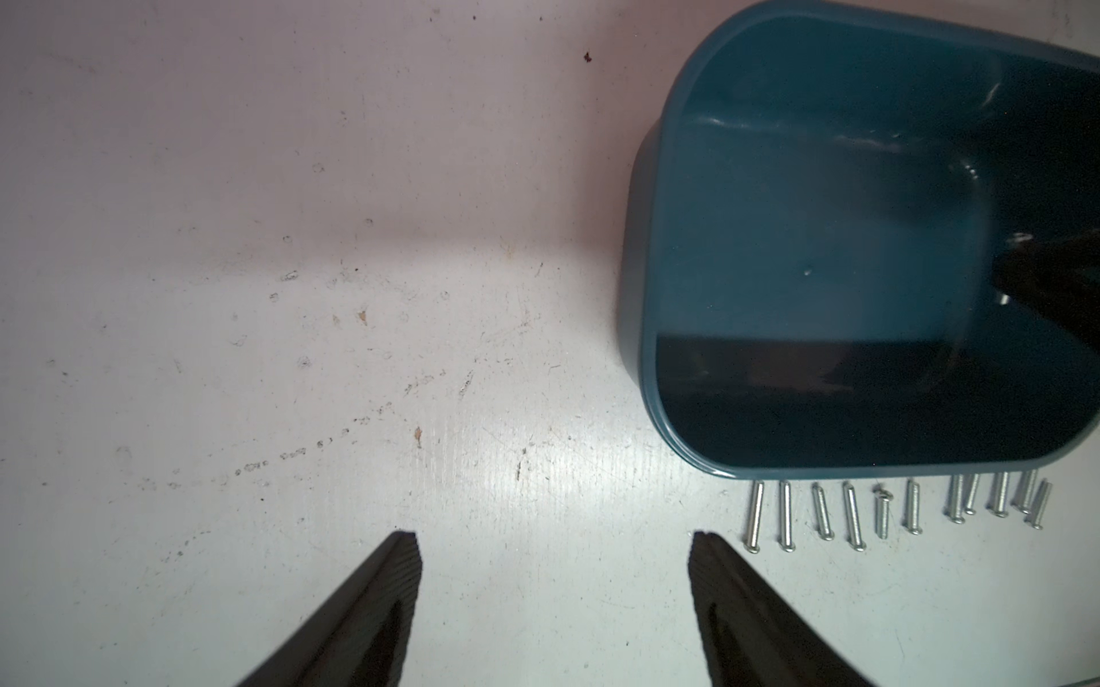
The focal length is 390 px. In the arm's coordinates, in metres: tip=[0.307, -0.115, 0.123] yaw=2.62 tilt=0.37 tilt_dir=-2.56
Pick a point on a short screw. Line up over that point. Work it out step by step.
Short screw: at (758, 504)
Where the gripper would land: (514, 408)
Gap right in the picture ≈ 0.150 m
Gap up in the picture ≈ -0.067 m
Picture right, in the arm's axes = (cos(yaw), sin(yaw)) = (cos(2.62), sin(2.62)) = (-0.867, 0.498)
Picture up, in the arm's axes = (-sin(yaw), cos(yaw)) = (-0.498, -0.867)
Move = gap right × picture right + gap up × picture up = 0.150 × (-0.867, 0.498) + (-0.067) × (-0.498, -0.867) = (-0.097, 0.133) m
Target = tip + move = (0.307, -0.115) + (-0.097, 0.133) = (0.210, 0.018) m
Length of the move = √((-0.097)² + 0.133²) = 0.165 m
Already lined up (within 0.02 m)? 0.165 ≥ 0.02, so no
